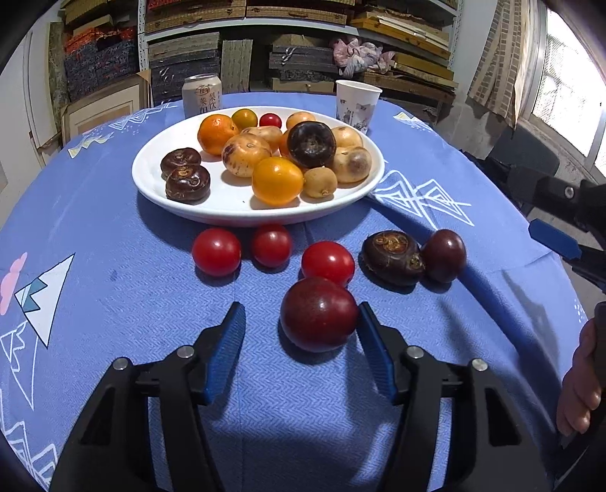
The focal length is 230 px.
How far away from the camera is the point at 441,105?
1.213m

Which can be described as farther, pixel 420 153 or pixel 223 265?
pixel 420 153

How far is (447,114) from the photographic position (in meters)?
1.242

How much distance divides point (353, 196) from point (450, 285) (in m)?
0.107

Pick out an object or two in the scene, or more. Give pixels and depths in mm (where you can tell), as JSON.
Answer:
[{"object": "paper cup", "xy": [356, 103], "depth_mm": 290}, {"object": "small dark plum", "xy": [444, 255], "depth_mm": 138}, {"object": "drink can", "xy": [202, 94], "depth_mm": 269}, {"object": "white plate", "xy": [227, 211], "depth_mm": 130}, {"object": "water chestnut", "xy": [392, 256]}, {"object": "bigger dark red plum", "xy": [319, 314], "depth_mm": 99}]

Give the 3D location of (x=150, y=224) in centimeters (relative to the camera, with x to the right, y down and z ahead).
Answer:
(-12.8, -2.1, 17.0)

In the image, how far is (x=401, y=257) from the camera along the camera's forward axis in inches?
5.66

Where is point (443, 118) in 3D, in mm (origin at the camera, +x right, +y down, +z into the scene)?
(1083, -982, 1291)

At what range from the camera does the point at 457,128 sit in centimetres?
120.6

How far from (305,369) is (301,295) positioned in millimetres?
44

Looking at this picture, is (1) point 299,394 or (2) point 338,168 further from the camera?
(2) point 338,168

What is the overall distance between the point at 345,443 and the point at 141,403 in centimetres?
9.6

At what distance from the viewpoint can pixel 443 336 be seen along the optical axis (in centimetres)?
12.9

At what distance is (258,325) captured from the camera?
0.127 m

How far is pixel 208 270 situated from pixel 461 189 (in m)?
0.326

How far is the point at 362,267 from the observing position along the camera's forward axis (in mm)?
162

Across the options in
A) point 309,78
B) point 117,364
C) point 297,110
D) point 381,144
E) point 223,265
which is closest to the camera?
point 117,364

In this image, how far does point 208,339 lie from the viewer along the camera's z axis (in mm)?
80
